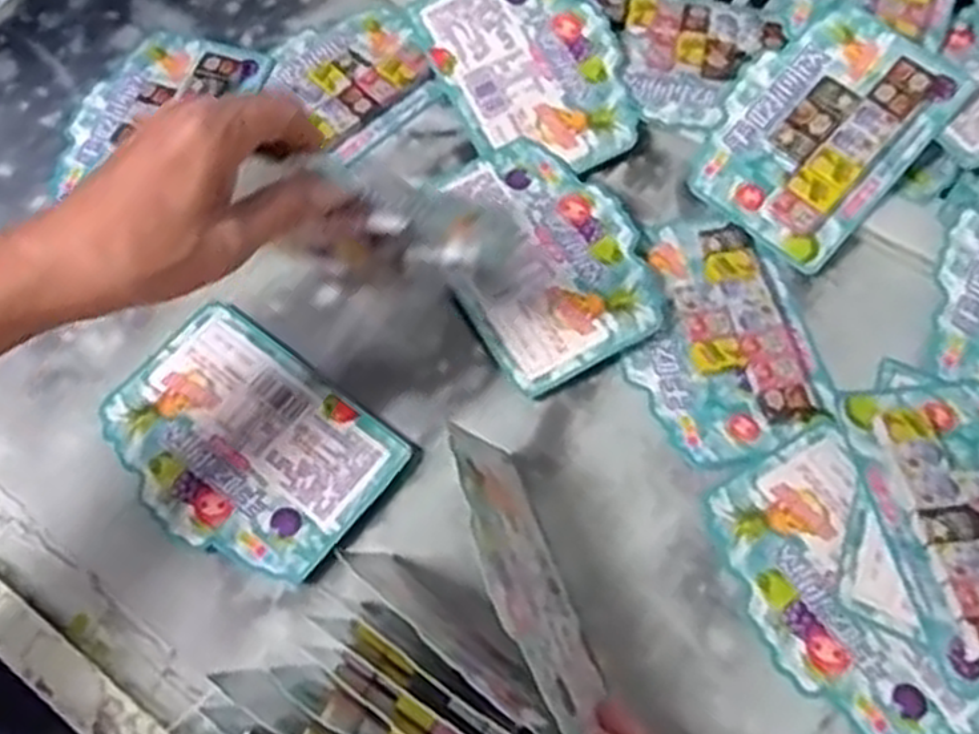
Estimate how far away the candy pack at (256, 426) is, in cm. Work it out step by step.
Edge pixels: (136, 371), (348, 535)
Real size ≈ 13.7 cm
Size in pixels = √((348 - 136)² + (535 - 371)²) = 268 px
Focal length ≈ 1000 px
Distance = focal length × real size / size in pixels = 1000 × 13.7 / 268 = 51.1 cm
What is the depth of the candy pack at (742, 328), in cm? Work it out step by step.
Edge pixels: (665, 226), (760, 453)
Real size ≈ 13.2 cm
Size in pixels = √((760 - 665)² + (453 - 226)²) = 246 px
Distance = focal length × real size / size in pixels = 1000 × 13.2 / 246 = 53.7 cm
